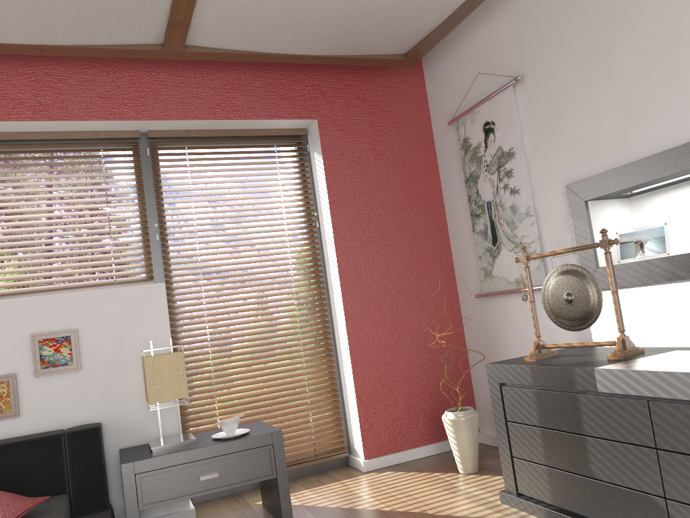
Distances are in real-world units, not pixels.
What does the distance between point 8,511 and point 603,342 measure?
232cm

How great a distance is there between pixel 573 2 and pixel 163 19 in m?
1.89

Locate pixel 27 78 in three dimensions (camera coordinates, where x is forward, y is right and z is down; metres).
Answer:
(3.07, -1.63, -0.92)

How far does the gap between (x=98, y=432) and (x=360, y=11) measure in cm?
230

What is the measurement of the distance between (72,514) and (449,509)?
1.66 meters

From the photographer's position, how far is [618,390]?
1.98 meters

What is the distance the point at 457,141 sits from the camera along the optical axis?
3.68 meters

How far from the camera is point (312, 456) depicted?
353cm

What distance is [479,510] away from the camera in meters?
2.56

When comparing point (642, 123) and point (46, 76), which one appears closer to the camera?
point (642, 123)

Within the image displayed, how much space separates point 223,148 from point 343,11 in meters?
1.15

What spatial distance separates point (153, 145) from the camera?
3.47 m

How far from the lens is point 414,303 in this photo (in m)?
3.71

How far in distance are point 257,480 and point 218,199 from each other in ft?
5.34

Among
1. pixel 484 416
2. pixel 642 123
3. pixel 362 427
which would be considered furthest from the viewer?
pixel 484 416

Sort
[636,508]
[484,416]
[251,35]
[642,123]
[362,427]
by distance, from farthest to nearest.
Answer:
[484,416] > [362,427] > [251,35] > [642,123] > [636,508]

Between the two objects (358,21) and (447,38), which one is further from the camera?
(447,38)

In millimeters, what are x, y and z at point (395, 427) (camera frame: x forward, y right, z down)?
(3550, 298, 1003)

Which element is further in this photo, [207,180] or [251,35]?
[207,180]

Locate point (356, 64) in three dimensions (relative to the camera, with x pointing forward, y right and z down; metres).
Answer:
(3.55, 0.07, -1.15)

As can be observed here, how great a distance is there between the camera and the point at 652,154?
2.42 m

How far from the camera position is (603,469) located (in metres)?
2.07

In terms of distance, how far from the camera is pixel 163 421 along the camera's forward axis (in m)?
2.99
